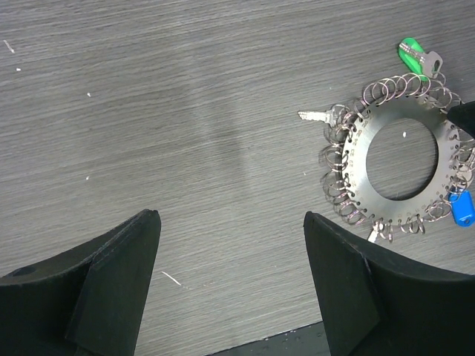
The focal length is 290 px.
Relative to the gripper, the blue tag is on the right.
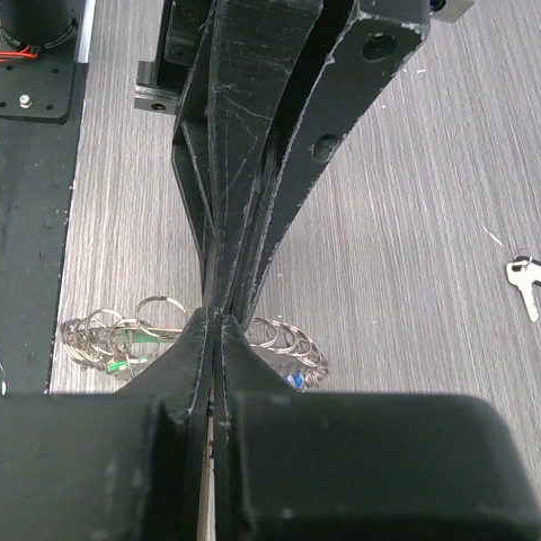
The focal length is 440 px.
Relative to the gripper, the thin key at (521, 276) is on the right.
